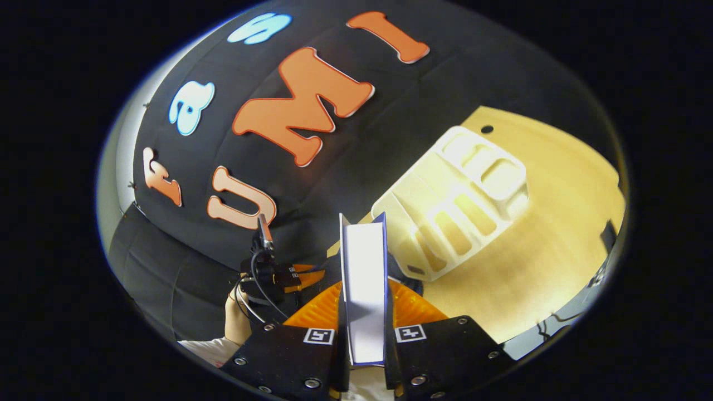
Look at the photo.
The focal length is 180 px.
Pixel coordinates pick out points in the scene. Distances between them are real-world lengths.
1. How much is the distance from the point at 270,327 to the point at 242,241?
About 60.7 centimeters.
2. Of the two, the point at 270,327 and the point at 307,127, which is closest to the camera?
The point at 270,327.
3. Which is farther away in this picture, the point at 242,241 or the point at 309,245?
The point at 309,245.
